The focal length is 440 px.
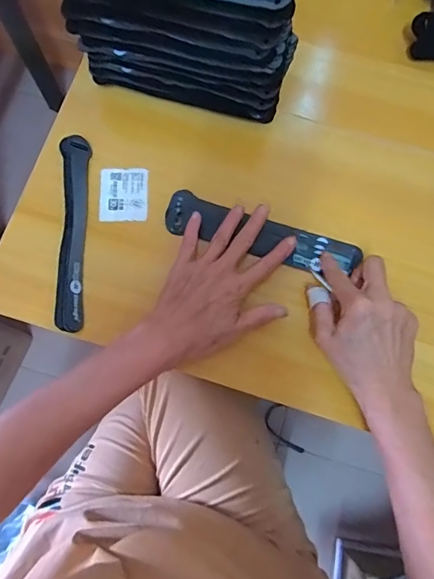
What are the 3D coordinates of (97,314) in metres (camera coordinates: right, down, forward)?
(-0.119, 0.024, 0.441)

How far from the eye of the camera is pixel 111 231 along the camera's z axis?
1.519ft

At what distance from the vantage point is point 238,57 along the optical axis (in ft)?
1.346

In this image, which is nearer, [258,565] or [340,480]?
[258,565]

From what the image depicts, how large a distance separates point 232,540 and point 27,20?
0.896m

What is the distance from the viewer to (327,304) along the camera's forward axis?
41.0 cm

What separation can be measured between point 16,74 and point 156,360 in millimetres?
1023

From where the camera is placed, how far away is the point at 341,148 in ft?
1.680

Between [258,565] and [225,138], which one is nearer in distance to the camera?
[258,565]

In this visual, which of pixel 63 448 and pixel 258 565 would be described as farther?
pixel 258 565

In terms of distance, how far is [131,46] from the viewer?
426mm

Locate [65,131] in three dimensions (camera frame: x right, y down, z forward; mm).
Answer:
(-163, -170, 468)

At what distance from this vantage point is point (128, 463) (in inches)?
19.85

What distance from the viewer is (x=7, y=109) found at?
106.9 cm

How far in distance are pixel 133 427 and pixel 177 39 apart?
1.343ft

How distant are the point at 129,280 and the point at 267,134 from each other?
0.765ft

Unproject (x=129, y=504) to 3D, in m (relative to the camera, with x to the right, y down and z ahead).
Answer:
(-0.084, 0.205, 0.437)

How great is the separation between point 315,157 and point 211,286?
229 millimetres

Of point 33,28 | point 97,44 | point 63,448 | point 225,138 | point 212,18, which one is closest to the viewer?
point 63,448

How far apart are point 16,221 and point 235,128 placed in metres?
0.263

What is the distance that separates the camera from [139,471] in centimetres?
49.7

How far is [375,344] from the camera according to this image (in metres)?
0.377

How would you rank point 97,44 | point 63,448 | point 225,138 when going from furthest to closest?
point 225,138 → point 97,44 → point 63,448
